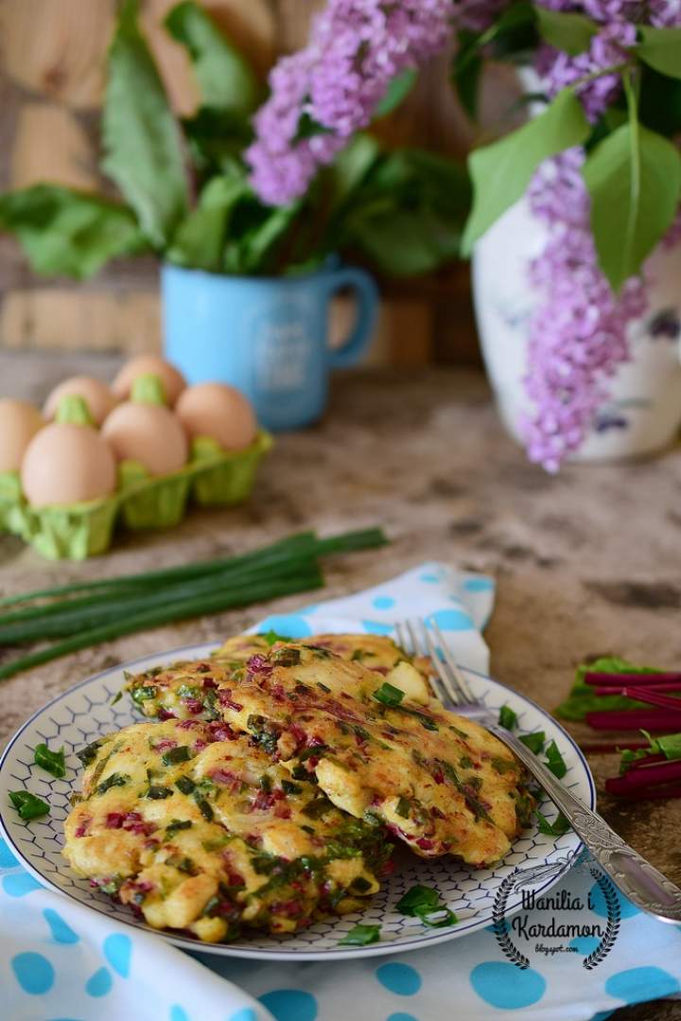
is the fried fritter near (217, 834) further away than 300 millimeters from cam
Yes.
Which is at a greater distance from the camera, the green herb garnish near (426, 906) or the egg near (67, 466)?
The egg.
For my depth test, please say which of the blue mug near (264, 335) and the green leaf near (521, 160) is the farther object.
The blue mug.
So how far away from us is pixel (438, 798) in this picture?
561 millimeters.
